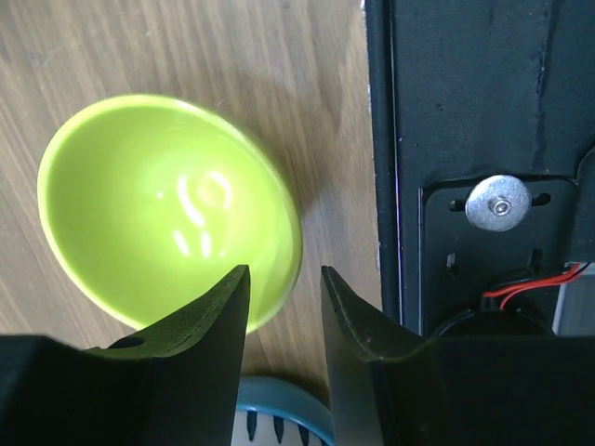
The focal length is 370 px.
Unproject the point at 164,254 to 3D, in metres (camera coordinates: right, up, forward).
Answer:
(-0.073, -0.014, 0.194)

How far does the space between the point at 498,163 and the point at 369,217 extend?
6.7 cm

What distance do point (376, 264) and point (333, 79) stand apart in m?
0.101

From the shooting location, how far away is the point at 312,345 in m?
0.239

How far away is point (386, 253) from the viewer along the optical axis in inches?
8.04

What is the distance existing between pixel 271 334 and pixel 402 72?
172mm

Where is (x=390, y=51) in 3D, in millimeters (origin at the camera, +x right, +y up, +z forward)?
(40, 78, 160)

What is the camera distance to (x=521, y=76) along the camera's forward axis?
15.5cm

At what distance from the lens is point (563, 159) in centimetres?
16.6

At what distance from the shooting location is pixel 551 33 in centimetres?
14.7

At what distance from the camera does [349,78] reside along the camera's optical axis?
16.6 centimetres

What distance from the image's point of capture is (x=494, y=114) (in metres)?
0.164

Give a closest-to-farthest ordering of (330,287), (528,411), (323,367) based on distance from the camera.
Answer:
(528,411), (330,287), (323,367)

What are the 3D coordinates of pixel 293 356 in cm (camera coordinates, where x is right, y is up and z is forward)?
(-0.5, -8.7, 24.6)

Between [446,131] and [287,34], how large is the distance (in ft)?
0.280

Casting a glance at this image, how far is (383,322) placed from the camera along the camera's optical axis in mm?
87

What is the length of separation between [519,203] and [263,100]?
0.136 metres

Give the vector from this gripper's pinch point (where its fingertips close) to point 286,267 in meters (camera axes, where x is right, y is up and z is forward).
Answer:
(0.001, 0.002, 0.003)

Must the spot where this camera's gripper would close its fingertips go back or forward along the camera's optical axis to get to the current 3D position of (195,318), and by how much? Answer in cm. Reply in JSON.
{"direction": "back", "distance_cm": 5.9}

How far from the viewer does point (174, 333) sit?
0.080 metres

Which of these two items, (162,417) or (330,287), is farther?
(330,287)

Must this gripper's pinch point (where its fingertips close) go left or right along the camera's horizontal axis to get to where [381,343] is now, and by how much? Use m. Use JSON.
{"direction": "right", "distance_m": 0.023}

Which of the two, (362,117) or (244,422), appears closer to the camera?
(362,117)

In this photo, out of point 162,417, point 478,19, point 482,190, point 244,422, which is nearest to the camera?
point 162,417

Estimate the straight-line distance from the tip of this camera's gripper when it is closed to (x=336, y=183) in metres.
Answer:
0.063

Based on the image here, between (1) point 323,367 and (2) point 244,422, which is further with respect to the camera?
(1) point 323,367
